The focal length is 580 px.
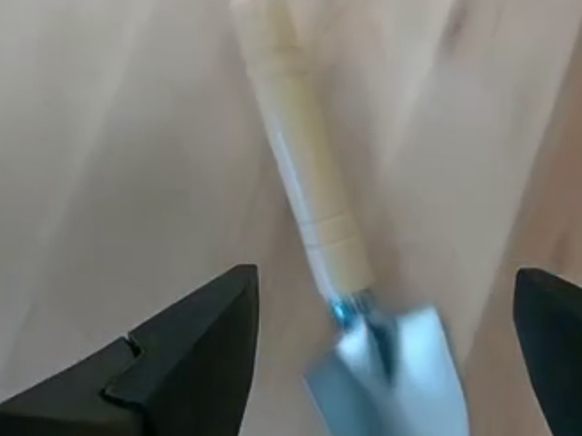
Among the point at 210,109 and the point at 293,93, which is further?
the point at 210,109

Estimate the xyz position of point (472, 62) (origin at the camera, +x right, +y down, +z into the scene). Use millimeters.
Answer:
(61, -52, 187)

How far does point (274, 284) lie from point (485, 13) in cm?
11.5

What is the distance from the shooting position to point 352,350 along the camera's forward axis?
17.5 centimetres

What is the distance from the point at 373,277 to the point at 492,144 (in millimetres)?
59

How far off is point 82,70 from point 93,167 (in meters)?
0.031

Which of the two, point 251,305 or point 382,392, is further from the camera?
point 382,392

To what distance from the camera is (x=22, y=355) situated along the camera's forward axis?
0.598 ft

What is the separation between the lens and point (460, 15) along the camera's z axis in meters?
0.187

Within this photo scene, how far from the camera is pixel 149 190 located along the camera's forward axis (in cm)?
18.4

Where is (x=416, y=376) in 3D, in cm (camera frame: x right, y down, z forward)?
(4.0, 5.0, 17.9)

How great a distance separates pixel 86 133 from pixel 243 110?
50 mm

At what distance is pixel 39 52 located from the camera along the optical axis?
0.608ft

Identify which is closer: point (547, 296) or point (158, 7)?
point (547, 296)

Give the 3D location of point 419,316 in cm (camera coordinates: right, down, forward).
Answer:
(4.1, 3.1, 18.0)

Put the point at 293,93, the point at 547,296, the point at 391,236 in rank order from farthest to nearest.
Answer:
the point at 391,236
the point at 293,93
the point at 547,296

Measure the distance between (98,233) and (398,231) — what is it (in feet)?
0.310

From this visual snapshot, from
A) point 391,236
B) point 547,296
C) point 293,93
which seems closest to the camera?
point 547,296

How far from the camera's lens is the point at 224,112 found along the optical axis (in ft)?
0.609

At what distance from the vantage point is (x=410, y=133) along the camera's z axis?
18.6cm

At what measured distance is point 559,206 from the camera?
0.608 feet

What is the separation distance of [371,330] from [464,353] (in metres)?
0.034

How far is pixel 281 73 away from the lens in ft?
0.537
